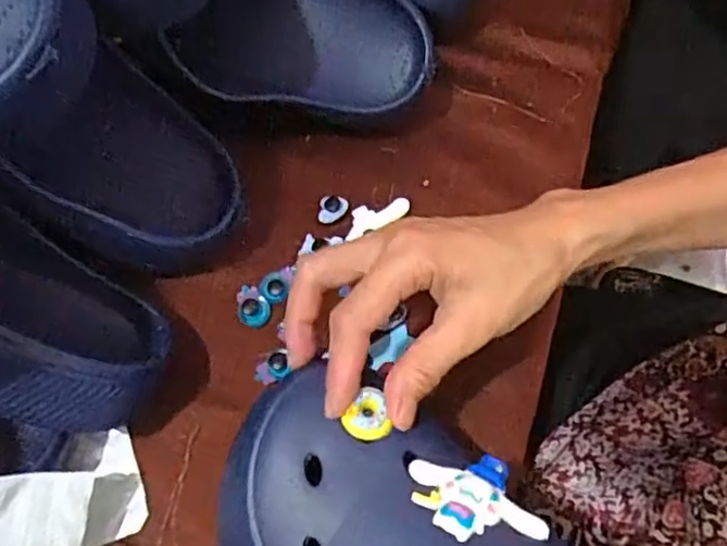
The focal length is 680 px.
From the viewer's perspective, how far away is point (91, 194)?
389mm

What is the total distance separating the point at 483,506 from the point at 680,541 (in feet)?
0.602

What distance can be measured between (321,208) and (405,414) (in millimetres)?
179

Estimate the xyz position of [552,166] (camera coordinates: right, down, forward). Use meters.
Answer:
(0.126, -0.071, 0.453)

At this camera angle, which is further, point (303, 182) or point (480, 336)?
point (303, 182)

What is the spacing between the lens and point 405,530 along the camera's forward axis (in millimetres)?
278

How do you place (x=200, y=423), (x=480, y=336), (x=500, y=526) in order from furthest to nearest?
(x=200, y=423) → (x=480, y=336) → (x=500, y=526)

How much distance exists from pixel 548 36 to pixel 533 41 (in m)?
0.016

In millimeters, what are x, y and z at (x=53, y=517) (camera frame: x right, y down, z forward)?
(-149, 118, 327)

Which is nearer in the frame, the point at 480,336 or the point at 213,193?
the point at 480,336

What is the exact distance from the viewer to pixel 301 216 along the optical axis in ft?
1.449

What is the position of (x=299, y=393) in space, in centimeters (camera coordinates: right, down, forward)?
(-3.0, 5.6, 31.7)

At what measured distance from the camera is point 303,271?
0.318 meters

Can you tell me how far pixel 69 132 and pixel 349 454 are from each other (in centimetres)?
23.6

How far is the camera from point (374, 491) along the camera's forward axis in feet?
0.951

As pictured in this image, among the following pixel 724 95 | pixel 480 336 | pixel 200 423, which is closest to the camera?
pixel 480 336

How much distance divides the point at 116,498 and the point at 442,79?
336 millimetres

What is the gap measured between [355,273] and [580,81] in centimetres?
26.6

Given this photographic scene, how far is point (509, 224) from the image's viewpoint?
317 millimetres

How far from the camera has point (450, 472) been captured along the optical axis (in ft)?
0.946

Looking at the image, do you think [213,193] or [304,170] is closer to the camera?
[213,193]

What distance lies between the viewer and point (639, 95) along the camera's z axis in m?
0.613

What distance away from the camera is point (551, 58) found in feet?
1.609
